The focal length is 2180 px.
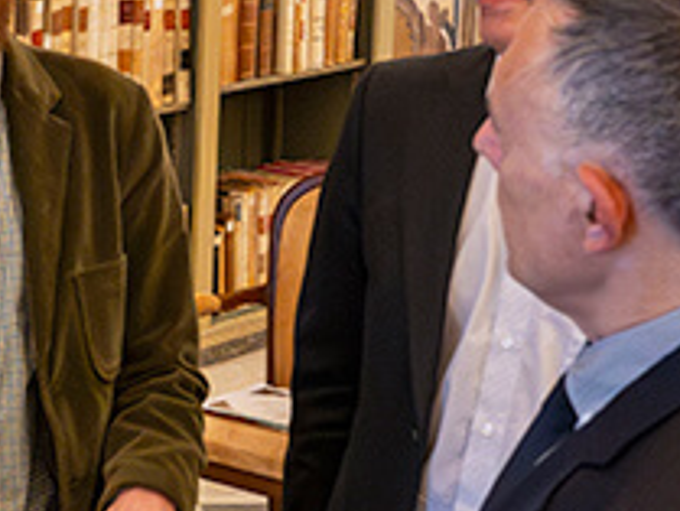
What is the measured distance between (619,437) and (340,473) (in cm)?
88

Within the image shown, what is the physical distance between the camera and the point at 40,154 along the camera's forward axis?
2.39m

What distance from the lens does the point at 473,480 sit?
2099mm

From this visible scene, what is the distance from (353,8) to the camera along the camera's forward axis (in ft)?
23.3

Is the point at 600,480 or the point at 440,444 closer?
the point at 600,480

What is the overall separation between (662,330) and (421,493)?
28.4 inches

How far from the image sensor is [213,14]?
6.45 m

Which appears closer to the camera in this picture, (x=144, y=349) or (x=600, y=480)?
(x=600, y=480)

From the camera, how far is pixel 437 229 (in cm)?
216

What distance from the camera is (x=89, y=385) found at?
7.89 ft

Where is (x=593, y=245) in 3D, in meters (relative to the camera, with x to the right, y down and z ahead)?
(0.16, -0.01, 1.45)

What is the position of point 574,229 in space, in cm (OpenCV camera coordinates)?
(15, -2, 146)

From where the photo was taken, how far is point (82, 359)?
240 cm

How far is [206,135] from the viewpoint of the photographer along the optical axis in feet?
21.4

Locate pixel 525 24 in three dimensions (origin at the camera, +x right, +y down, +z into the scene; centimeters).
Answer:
(12, -16, 151)

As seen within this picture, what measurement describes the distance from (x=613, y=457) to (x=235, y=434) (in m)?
2.86

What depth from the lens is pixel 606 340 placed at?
1497 millimetres

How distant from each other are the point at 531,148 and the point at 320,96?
5914 millimetres

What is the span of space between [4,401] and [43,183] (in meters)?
0.24

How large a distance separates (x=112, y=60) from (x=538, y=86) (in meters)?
4.77
